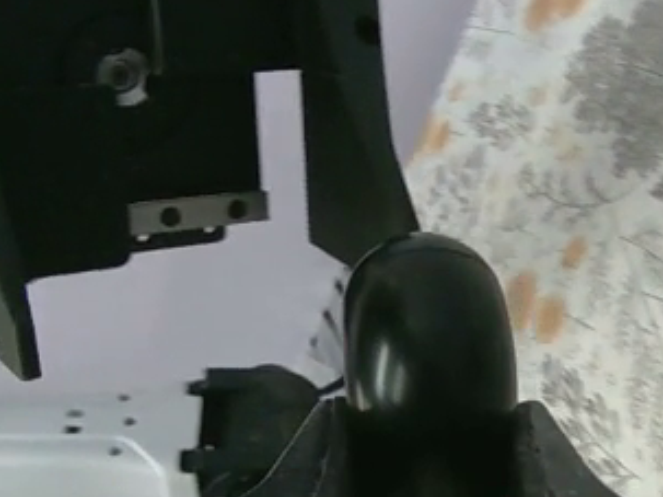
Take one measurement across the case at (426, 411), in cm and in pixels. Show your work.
Real size ≈ 2.2 cm
Edges: (349, 411), (510, 411)
Size in pixels = 510 − 349 = 161 px
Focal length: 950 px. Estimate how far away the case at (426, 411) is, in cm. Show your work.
Depth = focal length × real size / size in pixels = 950 × 2.2 / 161 = 13.0 cm
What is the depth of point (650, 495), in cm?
41.4
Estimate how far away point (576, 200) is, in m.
0.534
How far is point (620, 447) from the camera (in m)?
0.441
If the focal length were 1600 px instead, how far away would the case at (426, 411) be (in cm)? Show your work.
Depth = focal length × real size / size in pixels = 1600 × 2.2 / 161 = 21.9 cm
